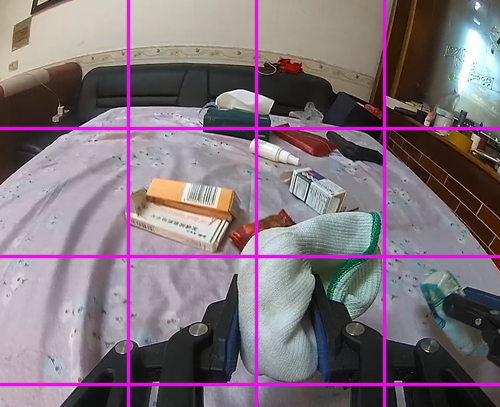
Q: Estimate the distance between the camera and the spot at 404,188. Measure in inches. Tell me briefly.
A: About 17.5 inches.
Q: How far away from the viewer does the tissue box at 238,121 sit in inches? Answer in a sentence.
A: The depth is 19.9 inches.
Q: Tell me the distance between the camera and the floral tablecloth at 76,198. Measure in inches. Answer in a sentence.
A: That's 11.1 inches.
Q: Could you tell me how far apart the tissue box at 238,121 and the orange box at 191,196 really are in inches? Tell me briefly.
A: 11.5 inches
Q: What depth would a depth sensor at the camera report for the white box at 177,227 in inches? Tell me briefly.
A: Approximately 9.9 inches.
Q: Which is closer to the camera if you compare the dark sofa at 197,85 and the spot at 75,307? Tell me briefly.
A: Should be the spot at 75,307.
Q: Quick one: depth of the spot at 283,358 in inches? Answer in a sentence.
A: The camera is 2.8 inches from the spot at 283,358.
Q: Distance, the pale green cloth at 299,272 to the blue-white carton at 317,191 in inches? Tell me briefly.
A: Approximately 9.6 inches.
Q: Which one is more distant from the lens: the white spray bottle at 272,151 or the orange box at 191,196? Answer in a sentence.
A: The more distant is the white spray bottle.
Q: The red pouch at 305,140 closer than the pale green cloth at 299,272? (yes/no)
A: no
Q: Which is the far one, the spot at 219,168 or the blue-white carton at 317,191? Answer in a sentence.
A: The farther one is the spot at 219,168.
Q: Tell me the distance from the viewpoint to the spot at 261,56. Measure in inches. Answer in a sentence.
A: That's 60.7 inches.
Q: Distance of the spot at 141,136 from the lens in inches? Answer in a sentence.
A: I'd say 19.2 inches.
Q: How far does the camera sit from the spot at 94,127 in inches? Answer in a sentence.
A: It's 20.5 inches away.
